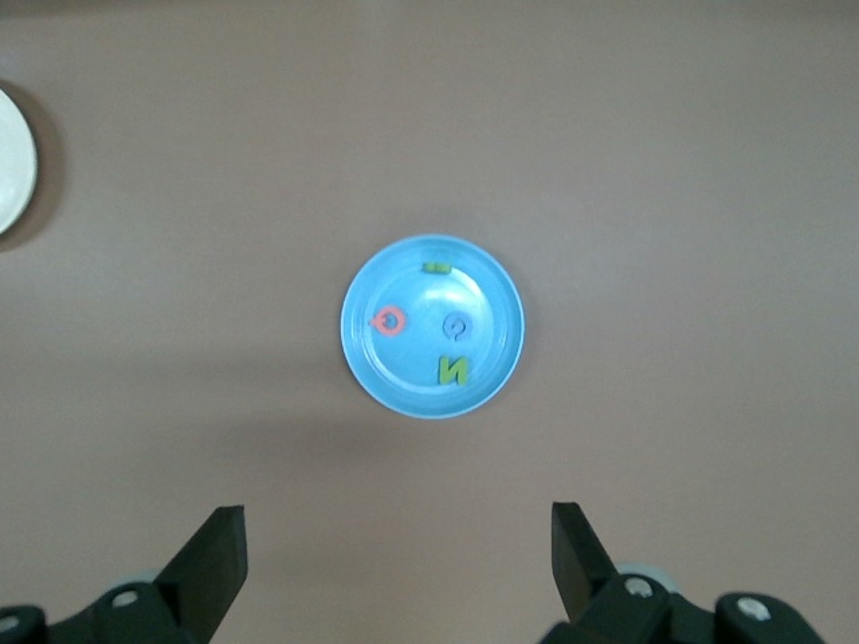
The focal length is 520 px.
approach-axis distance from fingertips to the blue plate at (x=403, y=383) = 0.411m
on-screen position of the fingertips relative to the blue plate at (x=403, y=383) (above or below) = below
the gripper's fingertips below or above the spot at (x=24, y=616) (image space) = above
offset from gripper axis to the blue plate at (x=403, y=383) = left by 0.018m; down by 0.053m
